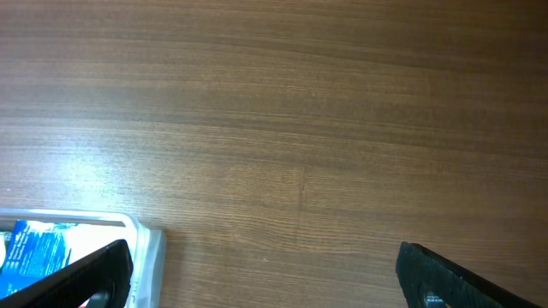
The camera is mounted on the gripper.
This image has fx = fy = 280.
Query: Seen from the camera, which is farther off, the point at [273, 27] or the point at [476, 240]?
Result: The point at [273, 27]
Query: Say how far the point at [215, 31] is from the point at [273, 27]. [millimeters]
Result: About 88mm
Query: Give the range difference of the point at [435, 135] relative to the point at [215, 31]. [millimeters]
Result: About -59mm
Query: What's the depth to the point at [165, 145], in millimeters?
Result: About 367mm
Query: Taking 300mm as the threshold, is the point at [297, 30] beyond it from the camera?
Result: Yep
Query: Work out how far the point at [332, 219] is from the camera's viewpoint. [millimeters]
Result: About 333mm
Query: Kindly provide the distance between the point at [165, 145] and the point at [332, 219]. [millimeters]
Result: About 234mm
